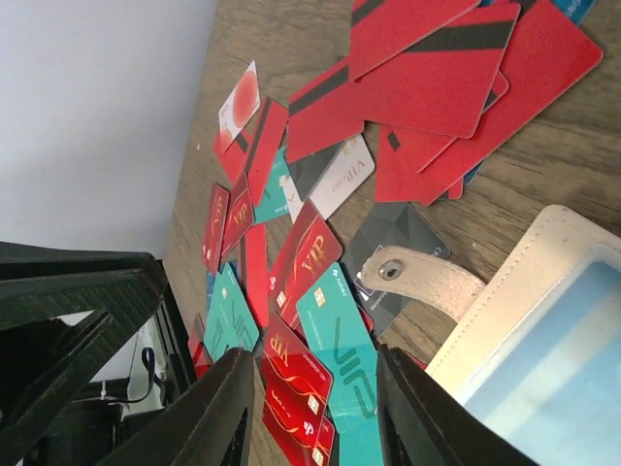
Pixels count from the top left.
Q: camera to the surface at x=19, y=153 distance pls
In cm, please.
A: 49.1
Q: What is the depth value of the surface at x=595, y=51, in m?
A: 0.127
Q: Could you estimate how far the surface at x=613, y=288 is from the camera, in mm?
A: 110
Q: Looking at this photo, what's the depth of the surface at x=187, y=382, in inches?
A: 17.7
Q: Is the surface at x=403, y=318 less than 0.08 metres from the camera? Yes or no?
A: No
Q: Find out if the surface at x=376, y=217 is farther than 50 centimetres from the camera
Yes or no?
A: No
